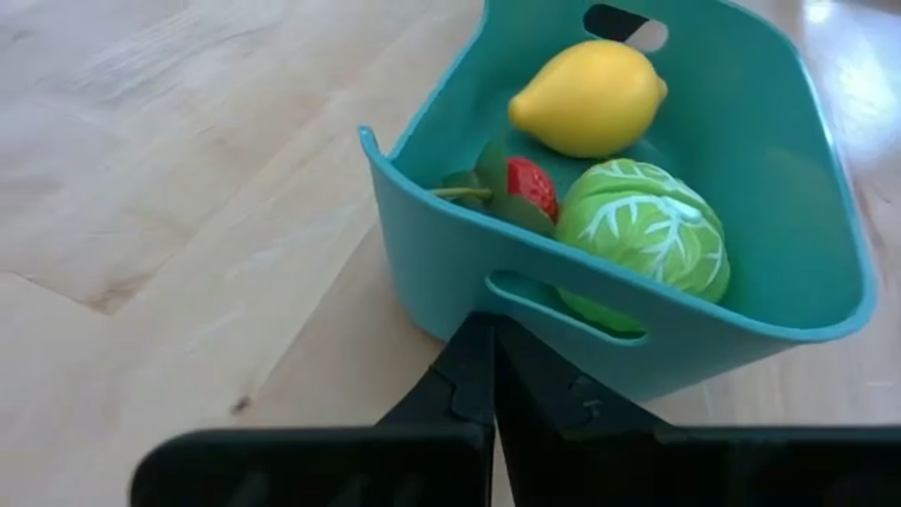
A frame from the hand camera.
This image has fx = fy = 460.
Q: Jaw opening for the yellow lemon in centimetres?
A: 4.8 centimeters
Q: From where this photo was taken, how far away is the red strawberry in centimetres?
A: 13.3 centimeters
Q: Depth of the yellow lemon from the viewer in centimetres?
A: 16.3 centimeters
